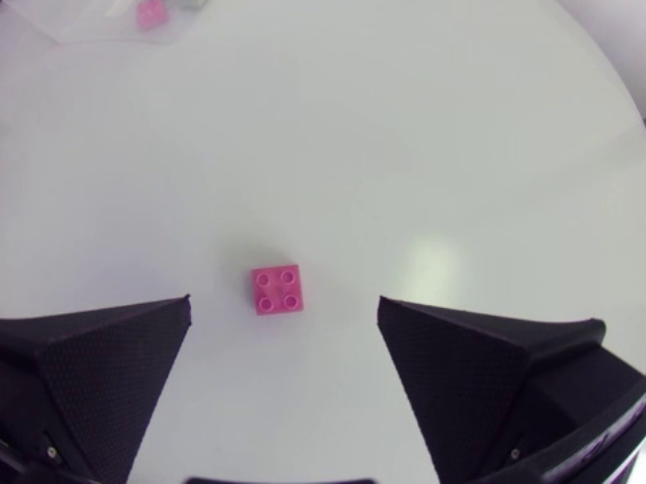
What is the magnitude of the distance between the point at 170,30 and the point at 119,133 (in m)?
0.13

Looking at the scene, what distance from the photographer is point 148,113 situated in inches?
8.90

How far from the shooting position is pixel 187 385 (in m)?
0.20

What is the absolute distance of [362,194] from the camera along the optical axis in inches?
8.96

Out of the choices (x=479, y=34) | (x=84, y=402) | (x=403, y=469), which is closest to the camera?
(x=84, y=402)

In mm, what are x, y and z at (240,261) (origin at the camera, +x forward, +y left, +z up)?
(217, 60, -15)

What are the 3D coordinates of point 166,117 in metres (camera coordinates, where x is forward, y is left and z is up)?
(0.226, 0.135, 0.109)

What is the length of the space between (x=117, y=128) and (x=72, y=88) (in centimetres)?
11.4

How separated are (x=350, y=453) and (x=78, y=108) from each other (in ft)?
1.38

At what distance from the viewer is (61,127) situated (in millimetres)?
220

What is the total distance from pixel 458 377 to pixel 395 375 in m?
0.17

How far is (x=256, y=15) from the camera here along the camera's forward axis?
0.799 ft

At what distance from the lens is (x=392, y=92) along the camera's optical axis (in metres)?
0.24

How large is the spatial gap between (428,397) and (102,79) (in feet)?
1.22

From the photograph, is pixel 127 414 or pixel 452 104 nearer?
pixel 127 414

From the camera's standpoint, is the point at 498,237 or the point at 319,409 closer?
the point at 319,409

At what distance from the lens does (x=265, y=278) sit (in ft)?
0.65

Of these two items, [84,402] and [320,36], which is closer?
[84,402]

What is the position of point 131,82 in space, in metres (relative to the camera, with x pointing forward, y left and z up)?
(0.229, 0.186, 0.158)

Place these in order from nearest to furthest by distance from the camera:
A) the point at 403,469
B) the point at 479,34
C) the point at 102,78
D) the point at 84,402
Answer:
the point at 84,402 < the point at 403,469 < the point at 102,78 < the point at 479,34

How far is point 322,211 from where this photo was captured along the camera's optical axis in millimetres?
225

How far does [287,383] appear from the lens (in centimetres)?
20.9

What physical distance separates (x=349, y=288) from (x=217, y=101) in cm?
18.8
